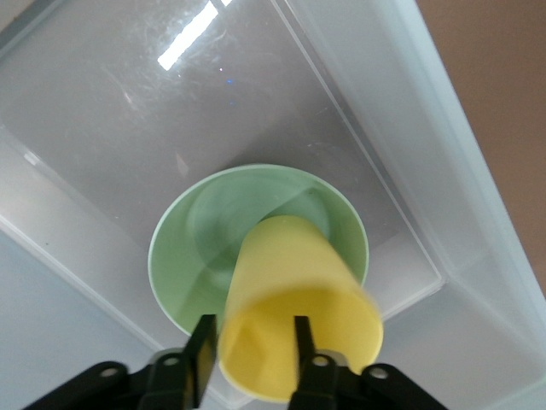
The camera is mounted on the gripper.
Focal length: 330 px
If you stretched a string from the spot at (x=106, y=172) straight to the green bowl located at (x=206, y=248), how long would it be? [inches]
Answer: They're about 3.1 inches apart.
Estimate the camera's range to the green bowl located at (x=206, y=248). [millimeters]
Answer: It's roughly 224 millimeters from the lens.
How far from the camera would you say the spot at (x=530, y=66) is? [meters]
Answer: The spot at (x=530, y=66) sits about 0.196 meters away.
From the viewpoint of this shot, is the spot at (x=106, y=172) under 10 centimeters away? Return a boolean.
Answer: false
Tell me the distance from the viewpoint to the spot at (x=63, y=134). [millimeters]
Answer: 187 millimeters, roughly.
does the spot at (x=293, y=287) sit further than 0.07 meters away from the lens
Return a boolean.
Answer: true
